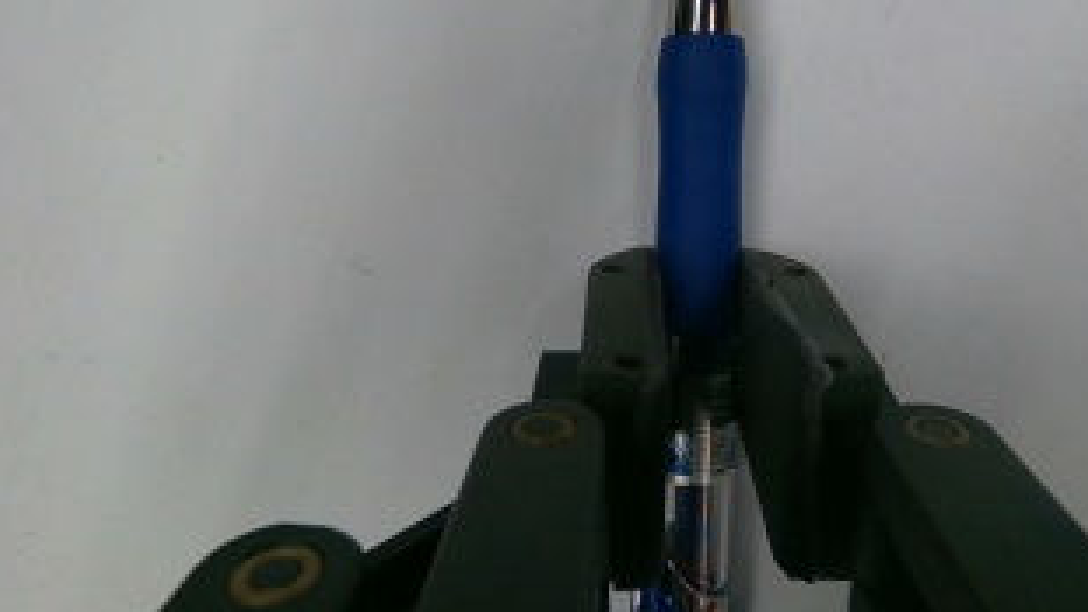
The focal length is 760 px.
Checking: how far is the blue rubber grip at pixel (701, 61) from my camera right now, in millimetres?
Looks like 87 millimetres.
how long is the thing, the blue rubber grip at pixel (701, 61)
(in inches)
I'd put the blue rubber grip at pixel (701, 61) at 1.4 inches.
